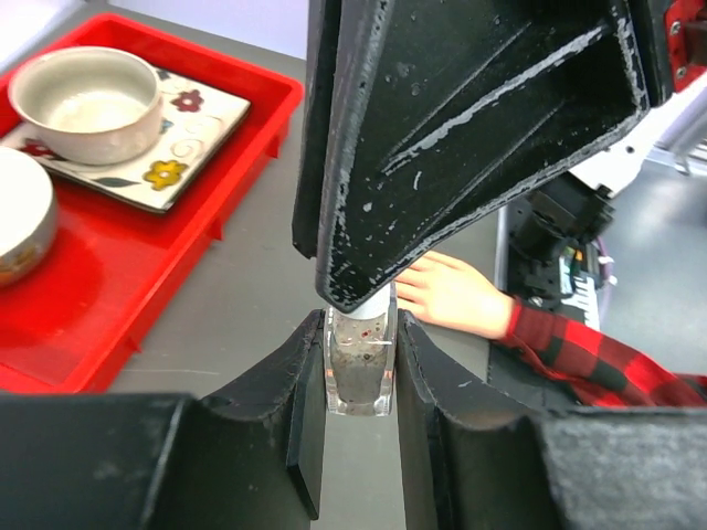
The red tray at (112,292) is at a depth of 43.4 cm.
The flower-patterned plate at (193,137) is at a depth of 52.7 cm.
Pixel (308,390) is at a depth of 8.9 cm.
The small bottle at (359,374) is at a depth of 12.1 cm.
